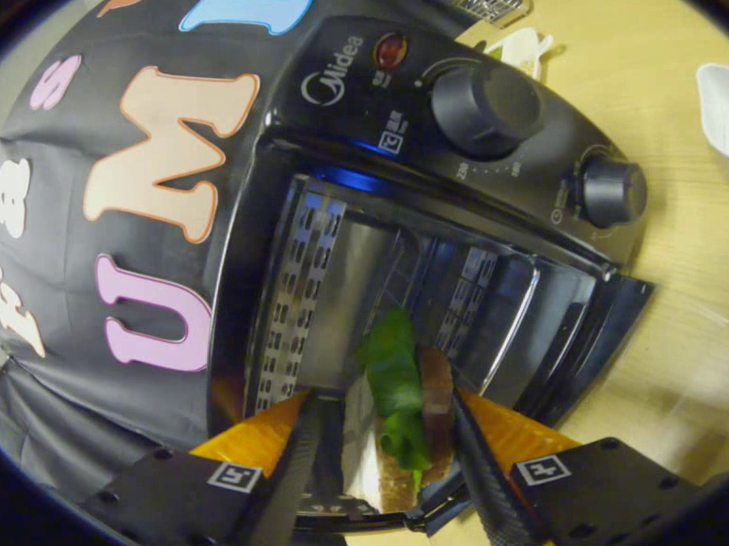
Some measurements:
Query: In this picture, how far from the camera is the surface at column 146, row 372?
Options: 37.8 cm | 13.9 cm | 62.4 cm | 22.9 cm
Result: 62.4 cm
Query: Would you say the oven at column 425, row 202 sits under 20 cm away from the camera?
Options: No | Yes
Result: Yes
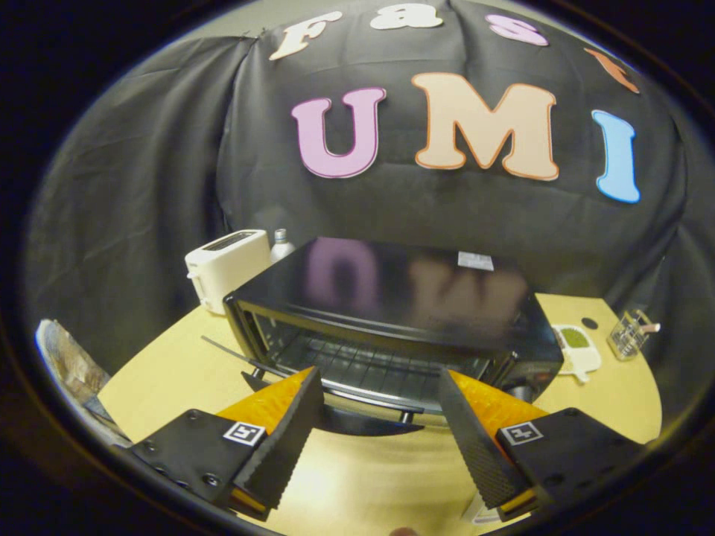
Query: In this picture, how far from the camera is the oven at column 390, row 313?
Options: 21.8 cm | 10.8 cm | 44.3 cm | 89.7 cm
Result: 21.8 cm
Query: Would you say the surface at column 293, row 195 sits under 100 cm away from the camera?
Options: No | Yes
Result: Yes
